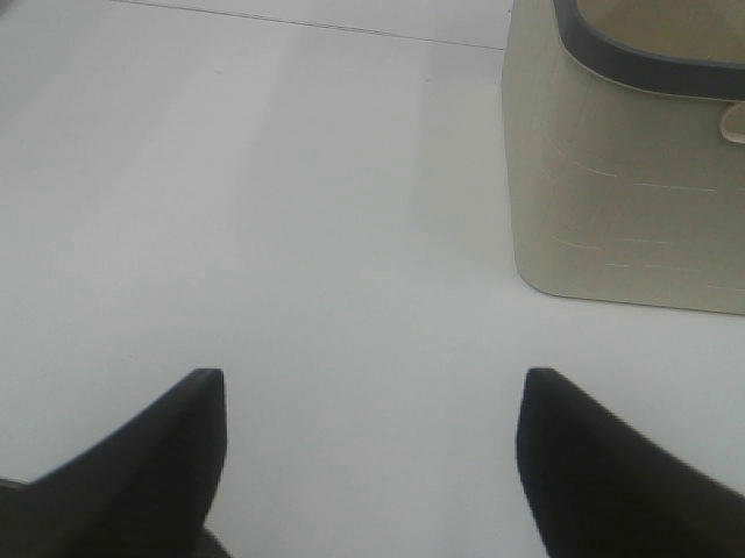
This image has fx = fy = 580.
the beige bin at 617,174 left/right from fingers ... Right by 6.1 inches.
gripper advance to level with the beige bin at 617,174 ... 9.7 inches.
